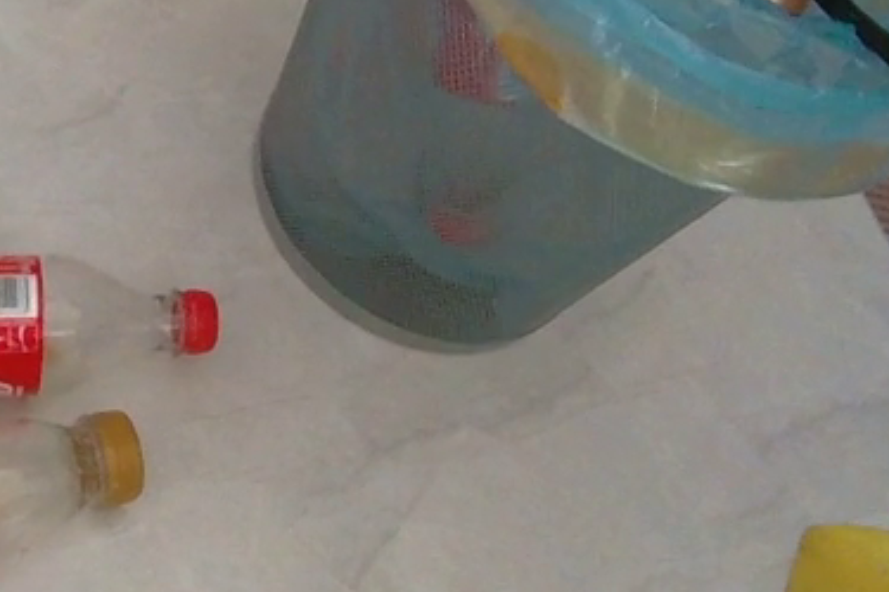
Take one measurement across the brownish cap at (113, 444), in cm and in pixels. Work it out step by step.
Real size ≈ 3.7 cm
Edge pixels: (105, 413), (129, 499)
Apparent size = sqrt((129 - 105)^2 + (499 - 413)^2) = 89 px
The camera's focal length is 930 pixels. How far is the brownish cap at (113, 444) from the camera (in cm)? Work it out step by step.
Distance from the camera = focal length * real size / apparent size = 930 * 3.7 / 89 = 38.7 cm
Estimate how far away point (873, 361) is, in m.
0.629
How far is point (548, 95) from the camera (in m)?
0.299
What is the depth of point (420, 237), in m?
0.435
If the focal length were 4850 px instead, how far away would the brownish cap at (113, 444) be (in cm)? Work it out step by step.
Distance from the camera = focal length * real size / apparent size = 4850 * 3.7 / 89 = 201.6 cm
